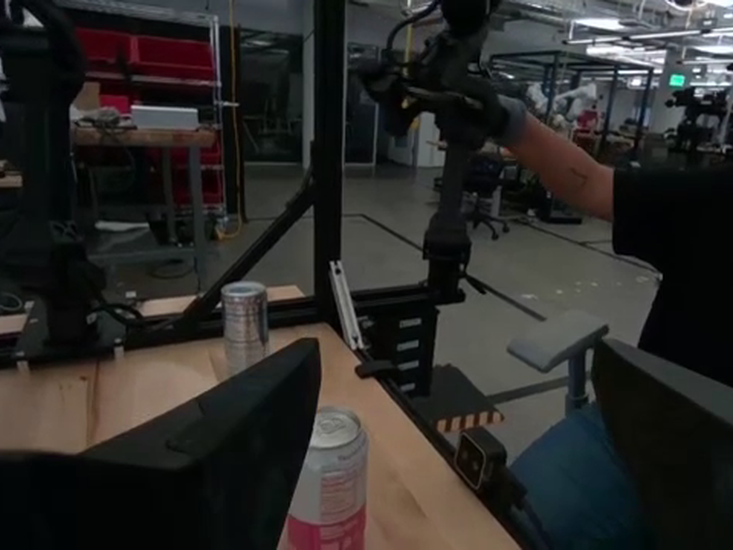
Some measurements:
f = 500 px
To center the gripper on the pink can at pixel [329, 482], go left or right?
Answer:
Left, as far as I can tell.
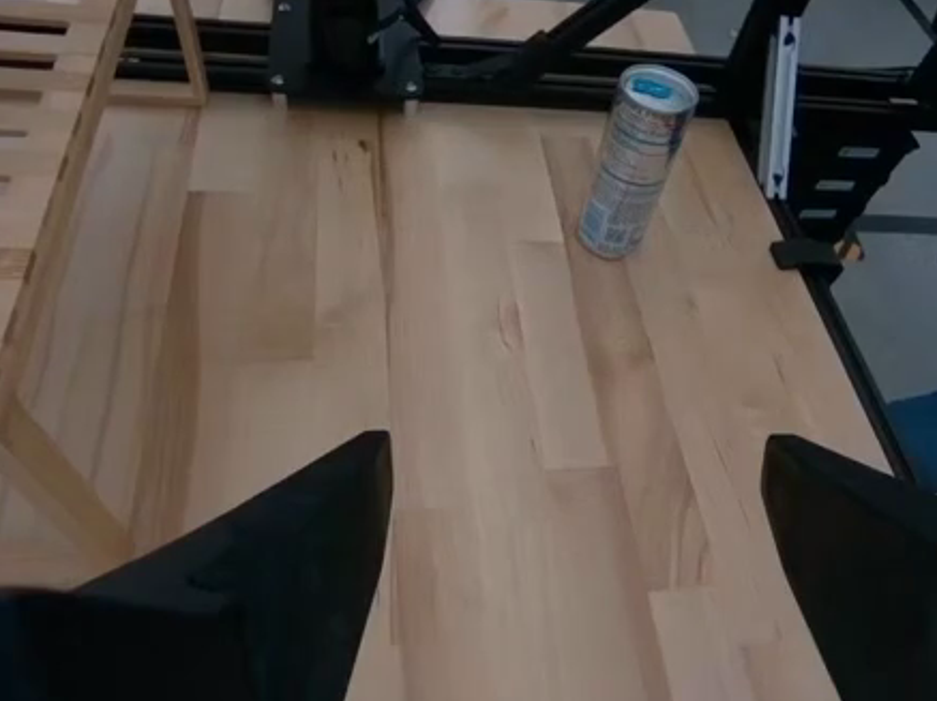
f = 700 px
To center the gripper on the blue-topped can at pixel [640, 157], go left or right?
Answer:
Right, as far as I can tell.
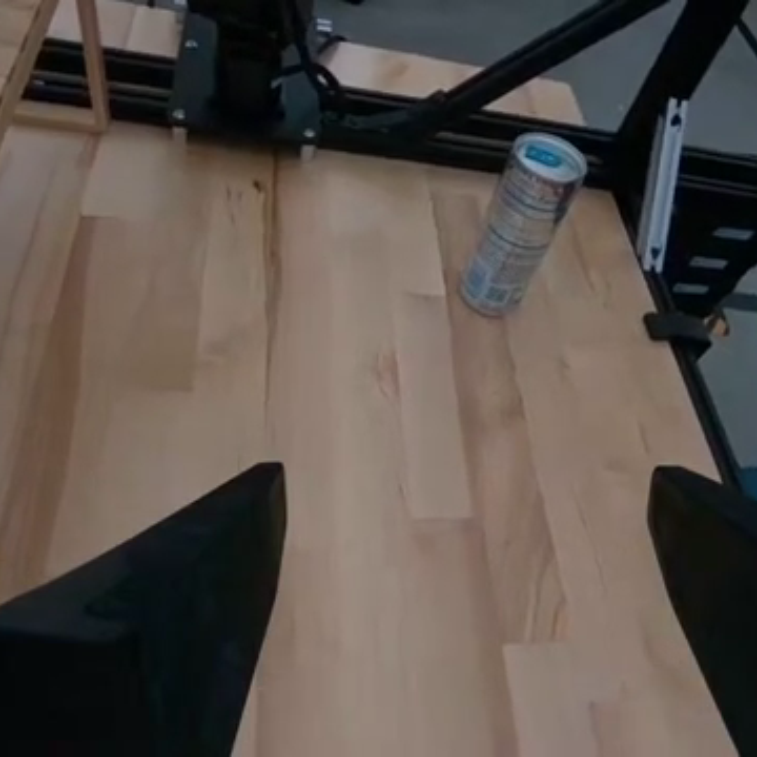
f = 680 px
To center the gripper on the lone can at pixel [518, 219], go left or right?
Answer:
Right, as far as I can tell.
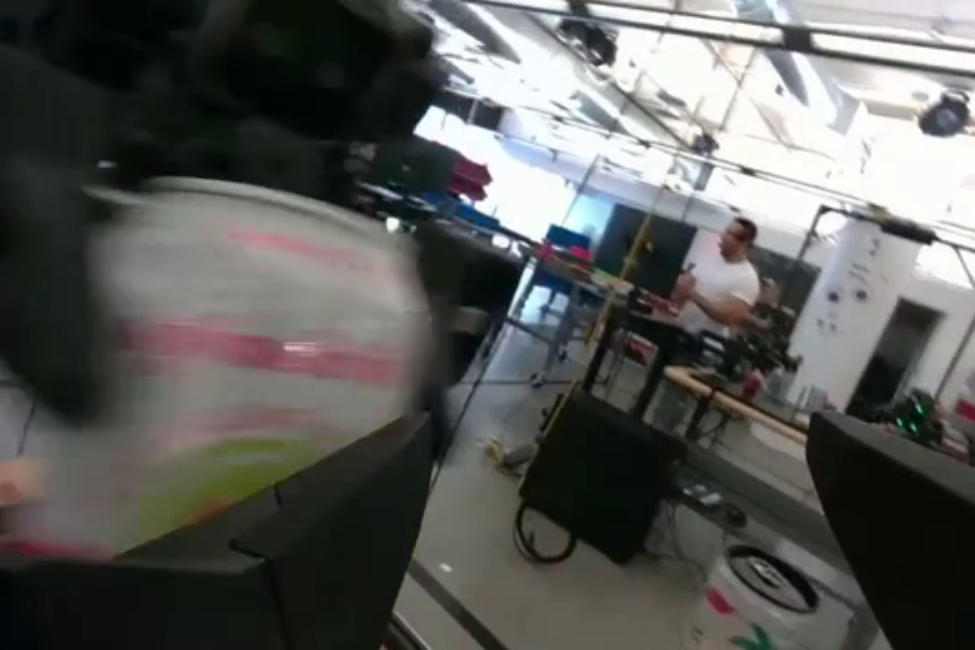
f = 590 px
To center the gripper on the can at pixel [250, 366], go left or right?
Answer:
Left, as far as I can tell.
